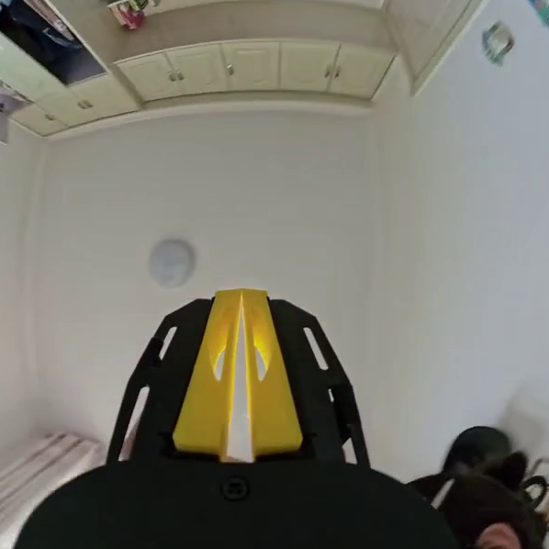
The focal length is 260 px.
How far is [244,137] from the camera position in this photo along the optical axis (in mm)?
2615

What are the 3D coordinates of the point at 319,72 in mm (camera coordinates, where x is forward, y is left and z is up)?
(2272, -541, 2151)

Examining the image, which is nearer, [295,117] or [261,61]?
[261,61]

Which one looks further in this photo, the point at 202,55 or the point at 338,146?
the point at 338,146

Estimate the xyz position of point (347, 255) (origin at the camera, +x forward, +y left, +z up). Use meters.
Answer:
(2.607, -0.754, 0.195)

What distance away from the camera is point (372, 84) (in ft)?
7.617

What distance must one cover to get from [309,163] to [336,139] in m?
0.486

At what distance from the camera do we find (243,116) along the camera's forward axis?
263.5 cm

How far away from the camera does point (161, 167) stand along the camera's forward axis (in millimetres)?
2560

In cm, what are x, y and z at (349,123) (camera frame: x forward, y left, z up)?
(268.4, -91.5, 175.7)

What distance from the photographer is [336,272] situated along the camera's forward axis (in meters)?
2.590

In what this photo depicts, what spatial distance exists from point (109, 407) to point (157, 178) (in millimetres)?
2699

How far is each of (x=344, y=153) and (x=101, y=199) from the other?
111.52 inches

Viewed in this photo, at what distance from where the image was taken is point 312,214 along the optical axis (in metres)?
2.536

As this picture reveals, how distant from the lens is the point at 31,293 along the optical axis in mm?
2308

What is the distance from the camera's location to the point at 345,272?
8.504 ft

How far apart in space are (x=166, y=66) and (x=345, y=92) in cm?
201.1

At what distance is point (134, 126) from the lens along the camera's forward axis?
2563 mm

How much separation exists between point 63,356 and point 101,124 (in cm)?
297.2

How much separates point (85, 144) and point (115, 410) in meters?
3.308
